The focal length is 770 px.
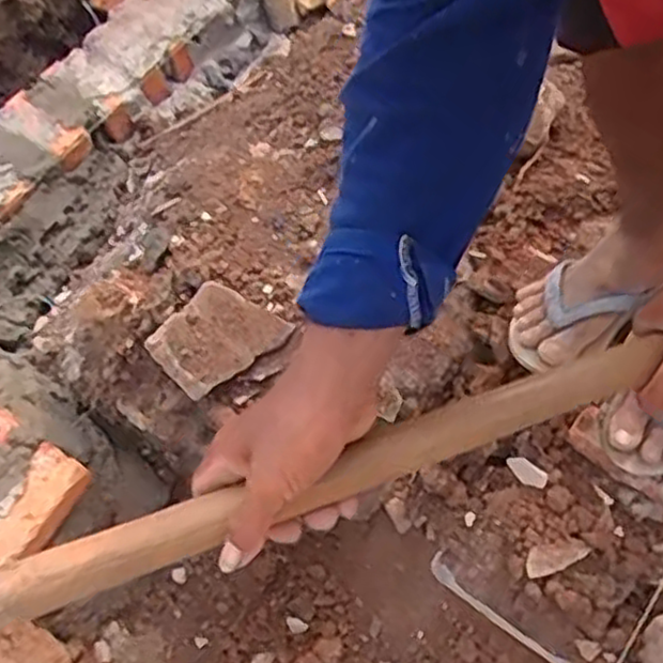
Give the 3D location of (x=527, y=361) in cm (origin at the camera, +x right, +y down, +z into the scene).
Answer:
(21.8, 3.4, 85.3)

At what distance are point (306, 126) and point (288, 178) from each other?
9.9cm

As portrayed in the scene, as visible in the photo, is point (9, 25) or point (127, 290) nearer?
point (127, 290)

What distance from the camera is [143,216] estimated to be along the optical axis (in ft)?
3.355

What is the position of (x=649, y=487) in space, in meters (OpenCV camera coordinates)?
(0.359, 0.175, 0.869)

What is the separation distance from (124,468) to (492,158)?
0.769 meters

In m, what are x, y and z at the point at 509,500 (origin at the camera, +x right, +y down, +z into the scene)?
(0.214, 0.203, 0.925)

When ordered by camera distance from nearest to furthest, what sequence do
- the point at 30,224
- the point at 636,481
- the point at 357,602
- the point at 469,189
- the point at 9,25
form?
the point at 469,189, the point at 636,481, the point at 357,602, the point at 30,224, the point at 9,25

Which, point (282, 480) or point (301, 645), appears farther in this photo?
point (301, 645)

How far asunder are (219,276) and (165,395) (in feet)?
0.524

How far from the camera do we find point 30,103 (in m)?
1.290

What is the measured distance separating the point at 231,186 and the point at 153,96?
1.505ft

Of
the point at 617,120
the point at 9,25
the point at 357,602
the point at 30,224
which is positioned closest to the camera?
the point at 617,120

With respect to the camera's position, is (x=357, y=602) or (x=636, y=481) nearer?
(x=636, y=481)

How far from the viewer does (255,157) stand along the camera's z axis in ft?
3.358

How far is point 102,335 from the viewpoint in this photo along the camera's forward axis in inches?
36.52

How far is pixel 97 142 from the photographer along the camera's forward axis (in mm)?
1273

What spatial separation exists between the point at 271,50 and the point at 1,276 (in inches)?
24.28

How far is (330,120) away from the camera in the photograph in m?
0.995

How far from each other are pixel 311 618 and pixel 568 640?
0.339 metres

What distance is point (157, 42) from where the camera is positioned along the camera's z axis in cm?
132.7

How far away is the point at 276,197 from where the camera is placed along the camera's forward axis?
3.144 ft

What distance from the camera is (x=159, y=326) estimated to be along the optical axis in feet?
2.807
